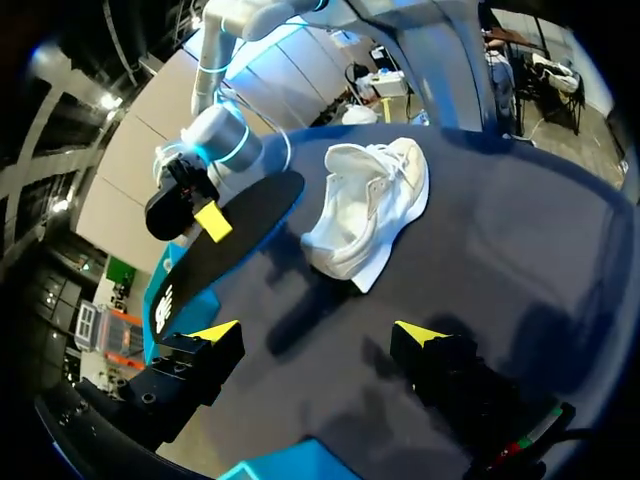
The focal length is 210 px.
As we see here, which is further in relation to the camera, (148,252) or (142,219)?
(148,252)

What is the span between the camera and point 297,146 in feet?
2.219

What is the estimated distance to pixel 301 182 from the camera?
20.6cm

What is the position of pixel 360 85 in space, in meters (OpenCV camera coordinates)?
(0.485, -1.827, 1.885)

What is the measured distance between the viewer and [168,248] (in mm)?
651

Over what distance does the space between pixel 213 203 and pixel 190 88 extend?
2249mm

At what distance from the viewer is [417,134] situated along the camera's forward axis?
15.36 inches

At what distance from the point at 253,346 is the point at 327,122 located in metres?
2.534

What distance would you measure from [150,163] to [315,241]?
93.35 inches

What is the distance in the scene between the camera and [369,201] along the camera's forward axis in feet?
0.822

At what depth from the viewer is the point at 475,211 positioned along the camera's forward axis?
255mm

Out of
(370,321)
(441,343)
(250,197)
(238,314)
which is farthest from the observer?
(238,314)

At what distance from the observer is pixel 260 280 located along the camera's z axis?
18.29 inches

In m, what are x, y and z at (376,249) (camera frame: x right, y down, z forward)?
(0.081, 0.006, 0.286)

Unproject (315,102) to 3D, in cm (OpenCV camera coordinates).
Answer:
(-3.3, -176.0, 218.9)

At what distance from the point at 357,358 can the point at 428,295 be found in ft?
0.437

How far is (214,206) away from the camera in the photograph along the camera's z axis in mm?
193

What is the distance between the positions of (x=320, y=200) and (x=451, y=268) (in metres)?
0.313

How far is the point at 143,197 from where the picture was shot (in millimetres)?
1720

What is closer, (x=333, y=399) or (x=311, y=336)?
(x=333, y=399)

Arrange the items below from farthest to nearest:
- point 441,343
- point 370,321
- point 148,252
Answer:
point 148,252, point 370,321, point 441,343

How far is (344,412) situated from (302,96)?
271.7cm

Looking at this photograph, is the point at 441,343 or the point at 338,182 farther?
the point at 338,182
